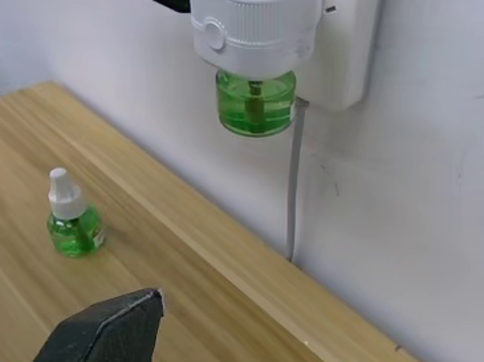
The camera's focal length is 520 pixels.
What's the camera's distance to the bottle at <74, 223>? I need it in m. 0.484 m
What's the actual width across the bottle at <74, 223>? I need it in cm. 4.0 cm
